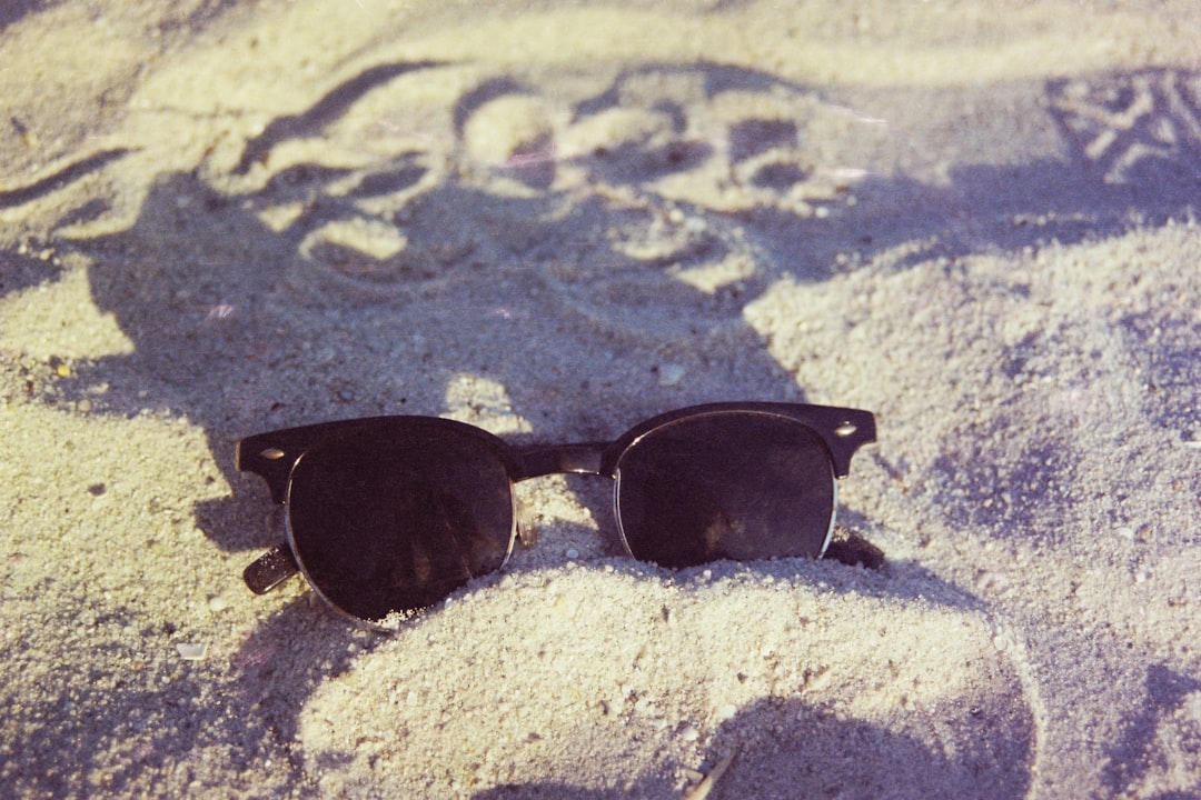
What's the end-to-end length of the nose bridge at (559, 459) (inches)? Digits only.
0.8

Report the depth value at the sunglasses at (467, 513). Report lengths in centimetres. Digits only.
22.4

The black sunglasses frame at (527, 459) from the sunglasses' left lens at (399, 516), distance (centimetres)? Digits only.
3.1

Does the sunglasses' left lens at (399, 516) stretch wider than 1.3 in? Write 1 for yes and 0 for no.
1

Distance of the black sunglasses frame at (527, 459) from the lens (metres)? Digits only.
0.230

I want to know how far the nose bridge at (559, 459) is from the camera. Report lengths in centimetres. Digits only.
23.1

